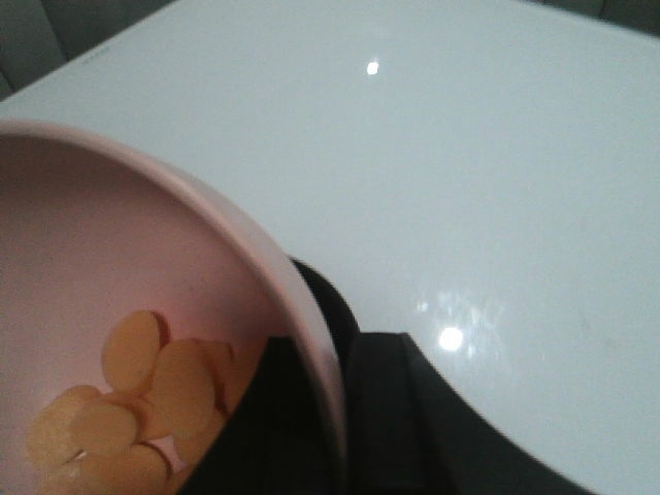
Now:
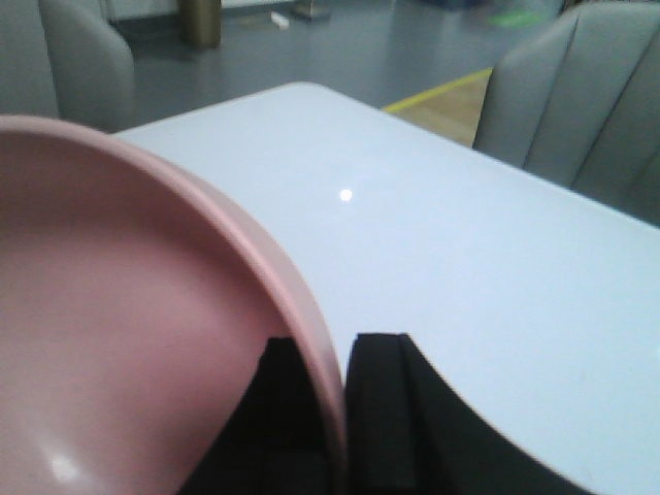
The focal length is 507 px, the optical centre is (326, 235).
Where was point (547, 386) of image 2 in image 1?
[543, 240]
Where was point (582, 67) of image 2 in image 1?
out of view
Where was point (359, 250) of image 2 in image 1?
[354, 136]
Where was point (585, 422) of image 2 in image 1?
[580, 268]
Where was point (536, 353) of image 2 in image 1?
[534, 210]
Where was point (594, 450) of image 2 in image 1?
[588, 292]
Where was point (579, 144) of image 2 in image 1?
out of view
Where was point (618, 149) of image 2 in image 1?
out of view
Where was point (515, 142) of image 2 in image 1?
out of view
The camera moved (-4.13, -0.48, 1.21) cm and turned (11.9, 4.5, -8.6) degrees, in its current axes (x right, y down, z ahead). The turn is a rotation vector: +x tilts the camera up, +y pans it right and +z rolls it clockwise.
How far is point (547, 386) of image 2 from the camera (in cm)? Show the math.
Match in image 1: (543, 240)
Lens distortion: small
Without the rotation = (543, 240) rotated by (-11.9, -4.5, 8.6) degrees = (492, 375)
Parallax in x = 492 - 547 = -55 px
Pixels from centre = 492 - 326 = 166 px
Depth = (focal length * move right - pixels from centre * move ahead) / parallax = (507 * (-4.13) - 166 * 1.21) / (-55) = (-2093.91 - 200.86) / (-55) = -2294.77 / (-55) = 41.7 cm
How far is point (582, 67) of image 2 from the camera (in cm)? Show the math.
Match in image 1: out of view, so can't triangulate
Estimated depth: about 100.9 cm
